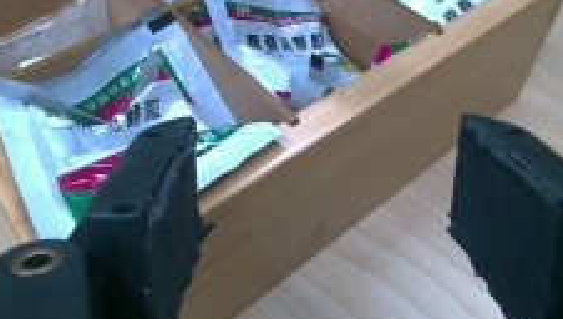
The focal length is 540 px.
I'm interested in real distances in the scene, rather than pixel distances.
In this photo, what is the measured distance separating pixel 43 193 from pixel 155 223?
0.263 feet

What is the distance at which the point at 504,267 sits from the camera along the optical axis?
8.5cm

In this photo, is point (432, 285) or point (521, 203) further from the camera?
point (432, 285)

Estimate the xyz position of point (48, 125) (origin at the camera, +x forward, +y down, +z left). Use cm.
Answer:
(15.6, -1.0, 6.8)

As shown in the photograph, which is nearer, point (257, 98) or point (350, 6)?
point (257, 98)

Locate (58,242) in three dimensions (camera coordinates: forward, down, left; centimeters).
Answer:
(6.9, 1.0, 2.8)

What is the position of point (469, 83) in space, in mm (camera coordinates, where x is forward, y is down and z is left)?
(216, -31, -76)

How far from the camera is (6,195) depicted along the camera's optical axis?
145mm

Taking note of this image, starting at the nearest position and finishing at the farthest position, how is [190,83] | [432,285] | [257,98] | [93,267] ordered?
[93,267]
[257,98]
[190,83]
[432,285]

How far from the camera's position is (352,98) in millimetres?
169

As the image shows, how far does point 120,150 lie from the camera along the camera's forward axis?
0.506 feet

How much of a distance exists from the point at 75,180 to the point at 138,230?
80mm

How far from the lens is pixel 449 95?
0.687 ft

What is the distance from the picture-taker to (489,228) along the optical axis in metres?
0.089

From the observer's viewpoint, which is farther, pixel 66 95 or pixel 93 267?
pixel 66 95

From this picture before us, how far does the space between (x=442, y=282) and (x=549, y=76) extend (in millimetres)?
145

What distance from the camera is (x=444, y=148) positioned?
24.7 cm

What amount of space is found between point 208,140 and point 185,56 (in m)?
0.051

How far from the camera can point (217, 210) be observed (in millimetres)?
147

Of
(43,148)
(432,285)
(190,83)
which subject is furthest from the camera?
(432,285)

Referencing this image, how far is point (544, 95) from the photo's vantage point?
0.280 metres

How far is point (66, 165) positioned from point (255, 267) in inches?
2.87

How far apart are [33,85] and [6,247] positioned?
0.087m
